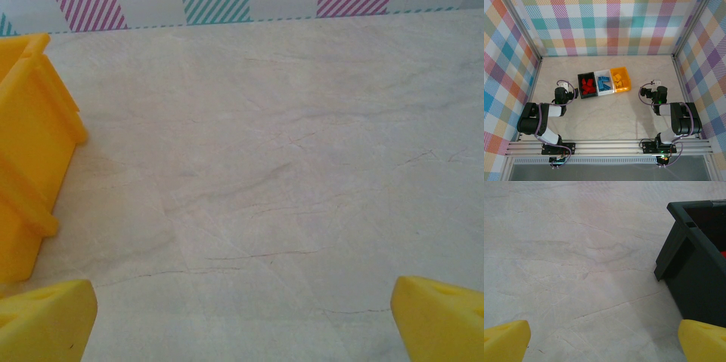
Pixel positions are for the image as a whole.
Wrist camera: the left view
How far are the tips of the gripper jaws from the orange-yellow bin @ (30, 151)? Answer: Around 17.1 cm, I'd say.
